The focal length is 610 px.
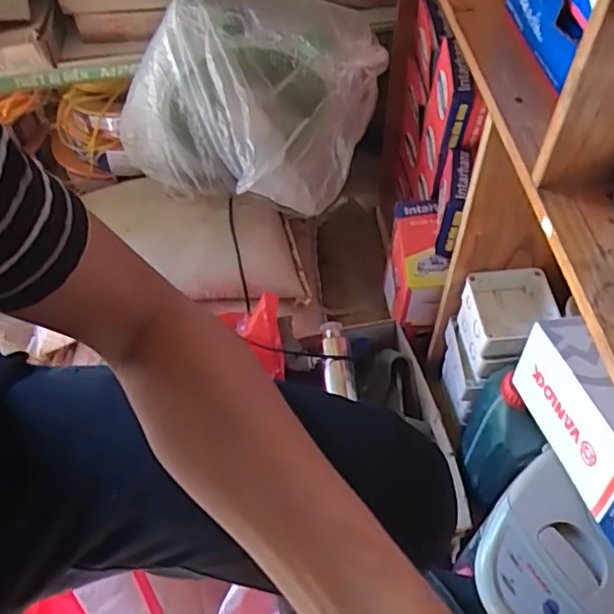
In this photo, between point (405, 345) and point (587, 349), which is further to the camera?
point (405, 345)

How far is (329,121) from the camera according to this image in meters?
1.02

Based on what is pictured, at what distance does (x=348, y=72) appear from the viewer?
98.6 centimetres

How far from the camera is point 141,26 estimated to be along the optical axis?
1.08m

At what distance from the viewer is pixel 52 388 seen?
47.5 centimetres

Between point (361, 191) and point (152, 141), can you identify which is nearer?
point (152, 141)

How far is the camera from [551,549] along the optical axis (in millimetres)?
610

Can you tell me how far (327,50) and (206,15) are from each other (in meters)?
0.19

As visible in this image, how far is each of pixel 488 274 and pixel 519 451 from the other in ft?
0.85

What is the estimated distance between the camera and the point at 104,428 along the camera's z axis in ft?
1.44

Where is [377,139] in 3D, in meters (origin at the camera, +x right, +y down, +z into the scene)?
(0.146, -0.348, 1.248)

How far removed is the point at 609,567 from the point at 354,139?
0.76m

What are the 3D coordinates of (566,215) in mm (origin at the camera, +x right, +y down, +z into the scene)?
(227, -80, 528)

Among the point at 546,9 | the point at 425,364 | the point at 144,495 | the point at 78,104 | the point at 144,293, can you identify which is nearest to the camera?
the point at 144,293

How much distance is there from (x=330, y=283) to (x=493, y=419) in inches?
25.74

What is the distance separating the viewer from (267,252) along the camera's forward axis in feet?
3.83

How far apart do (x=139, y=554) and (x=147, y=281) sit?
17.6 cm

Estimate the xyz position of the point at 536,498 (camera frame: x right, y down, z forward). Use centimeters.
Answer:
(23.9, 19.9, 63.9)

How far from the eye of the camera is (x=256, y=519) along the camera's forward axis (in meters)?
0.28

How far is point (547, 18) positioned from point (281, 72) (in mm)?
498

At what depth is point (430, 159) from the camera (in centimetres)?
101.1

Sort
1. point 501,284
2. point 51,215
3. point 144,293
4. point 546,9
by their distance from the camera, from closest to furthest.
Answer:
point 51,215 → point 144,293 → point 546,9 → point 501,284

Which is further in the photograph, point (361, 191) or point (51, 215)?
point (361, 191)
